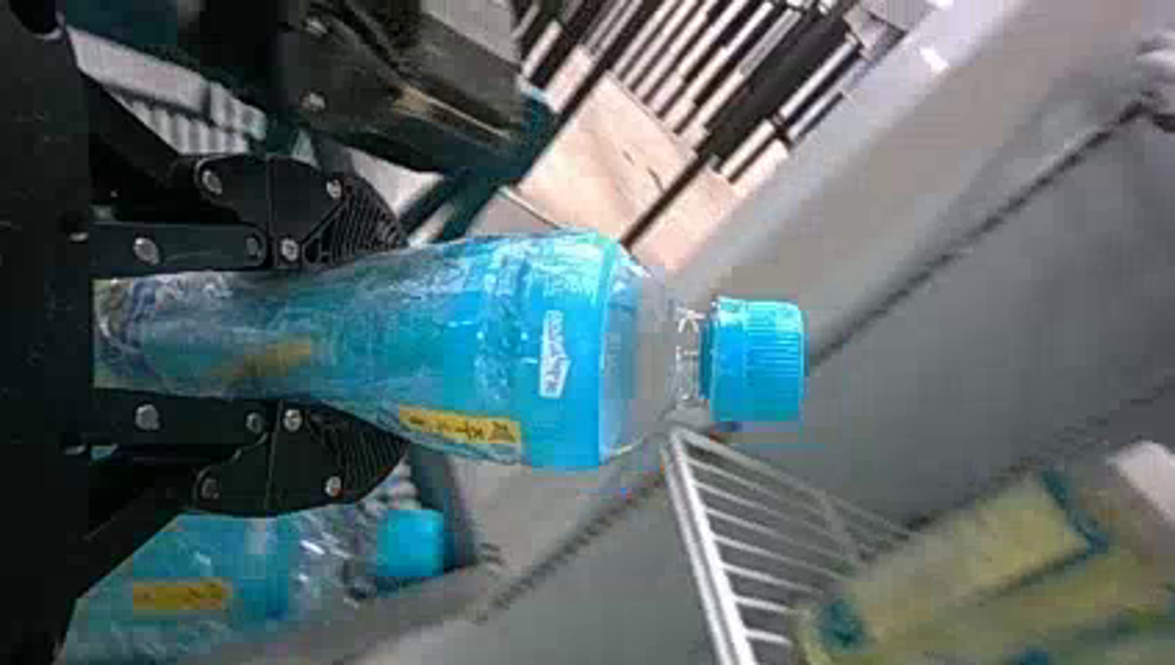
- To drag a cursor across this photo from the cap @ [752, 344] to the blue-capped bottle @ [511, 347], which way would you move the mouse, left or right? Format: JSON
- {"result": "left"}
- Two claims: the blue-capped bottle @ [511, 347] is to the left of the cap @ [752, 344], or the blue-capped bottle @ [511, 347] is to the right of the cap @ [752, 344], from the camera's view. Which direction appears in the true claim: left or right? Format: JSON
- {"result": "left"}
